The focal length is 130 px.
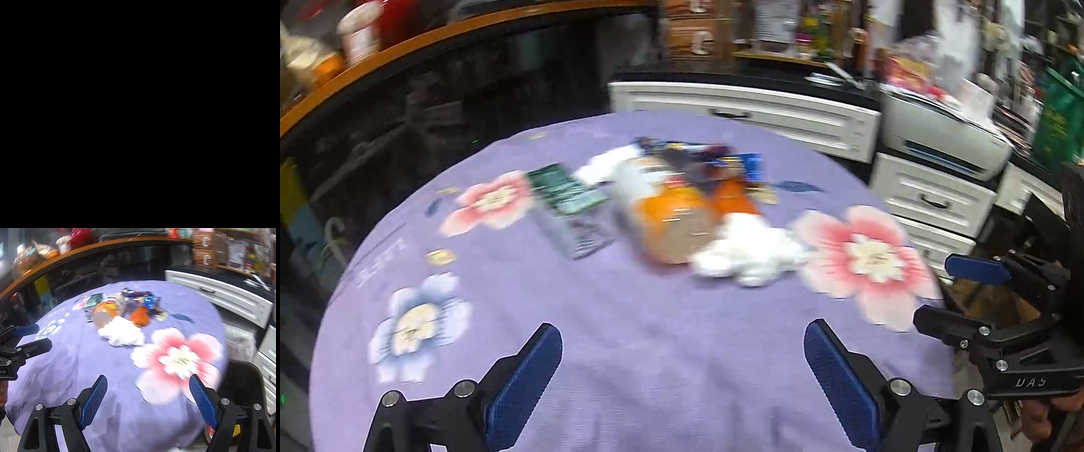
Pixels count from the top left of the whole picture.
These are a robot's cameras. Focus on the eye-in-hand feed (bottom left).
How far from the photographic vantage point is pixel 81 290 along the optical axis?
150.0 centimetres

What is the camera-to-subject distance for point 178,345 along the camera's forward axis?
0.699 ft

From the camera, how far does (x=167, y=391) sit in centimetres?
15.2

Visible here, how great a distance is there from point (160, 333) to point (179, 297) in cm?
20.3

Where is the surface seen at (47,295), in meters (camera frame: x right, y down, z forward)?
(-1.055, -0.513, 1.091)

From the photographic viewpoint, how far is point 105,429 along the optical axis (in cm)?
12.1

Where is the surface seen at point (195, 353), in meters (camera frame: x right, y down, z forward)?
(0.095, 0.023, 0.191)

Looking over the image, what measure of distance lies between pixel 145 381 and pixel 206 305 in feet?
0.930

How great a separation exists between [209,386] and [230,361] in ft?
0.970

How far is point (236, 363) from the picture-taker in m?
0.331

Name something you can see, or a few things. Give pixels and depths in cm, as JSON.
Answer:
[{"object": "dark bin", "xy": [243, 380], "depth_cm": 33.1}]

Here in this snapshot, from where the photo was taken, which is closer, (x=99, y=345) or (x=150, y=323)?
(x=99, y=345)

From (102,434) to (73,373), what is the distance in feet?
0.402

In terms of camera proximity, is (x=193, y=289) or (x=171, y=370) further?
(x=193, y=289)

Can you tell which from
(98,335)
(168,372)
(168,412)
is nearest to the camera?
(168,412)

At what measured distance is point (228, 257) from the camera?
54.2 centimetres

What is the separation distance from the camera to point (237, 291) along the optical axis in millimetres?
452

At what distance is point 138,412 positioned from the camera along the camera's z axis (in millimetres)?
136
